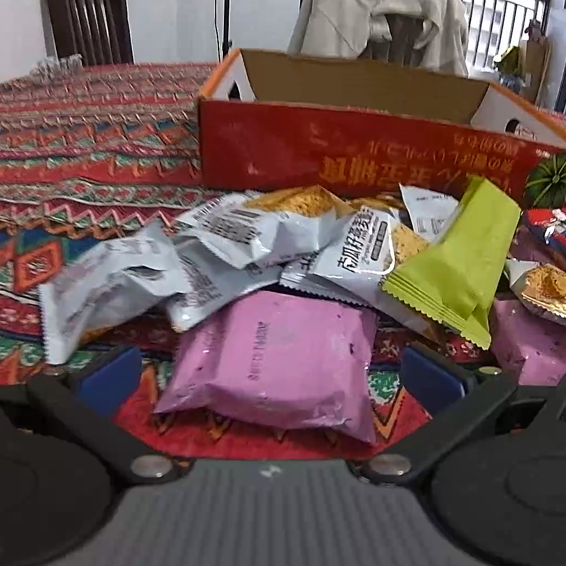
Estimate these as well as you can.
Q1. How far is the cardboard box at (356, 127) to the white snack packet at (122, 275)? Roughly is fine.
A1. 18 cm

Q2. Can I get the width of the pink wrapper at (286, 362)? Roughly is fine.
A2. 8 cm

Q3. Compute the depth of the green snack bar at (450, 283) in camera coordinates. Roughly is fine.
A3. 18 cm

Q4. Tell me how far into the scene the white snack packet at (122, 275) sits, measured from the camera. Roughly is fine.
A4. 18 cm

